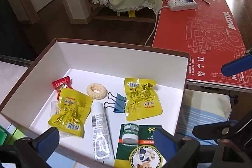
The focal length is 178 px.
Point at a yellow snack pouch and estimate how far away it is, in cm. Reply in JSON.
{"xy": [71, 113], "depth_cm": 39.3}
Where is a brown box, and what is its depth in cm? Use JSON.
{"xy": [33, 68], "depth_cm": 40.4}
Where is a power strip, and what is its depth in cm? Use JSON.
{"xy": [182, 4], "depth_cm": 78.1}
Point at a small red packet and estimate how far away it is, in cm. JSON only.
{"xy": [61, 83], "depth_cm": 47.9}
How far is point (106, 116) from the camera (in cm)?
40.5
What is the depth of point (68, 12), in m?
2.134
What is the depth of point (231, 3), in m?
2.040
